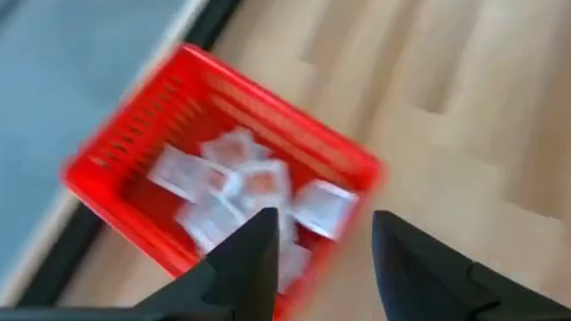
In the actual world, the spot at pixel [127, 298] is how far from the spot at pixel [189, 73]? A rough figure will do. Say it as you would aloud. fifteen centimetres
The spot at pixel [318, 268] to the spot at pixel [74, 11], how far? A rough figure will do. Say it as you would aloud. one hundred forty-one centimetres
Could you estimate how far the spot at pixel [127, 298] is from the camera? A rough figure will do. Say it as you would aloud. twenty-six centimetres
